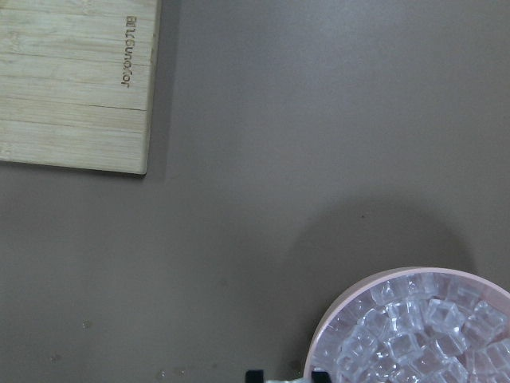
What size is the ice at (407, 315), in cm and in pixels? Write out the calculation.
Real size ≈ 2.6 cm
Opposite edges: (390, 319), (421, 313)
Size in the image = sqrt((421 - 390)^2 + (319 - 313)^2) = 32 px
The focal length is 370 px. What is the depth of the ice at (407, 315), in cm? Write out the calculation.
Depth = focal length * real size / size in the image = 370 * 2.6 / 32 = 30.1 cm
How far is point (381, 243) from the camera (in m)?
0.378
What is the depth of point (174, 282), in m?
0.390
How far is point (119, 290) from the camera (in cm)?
39.3
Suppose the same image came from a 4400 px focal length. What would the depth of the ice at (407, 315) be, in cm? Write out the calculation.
Depth = focal length * real size / size in the image = 4400 * 2.6 / 32 = 357.5 cm
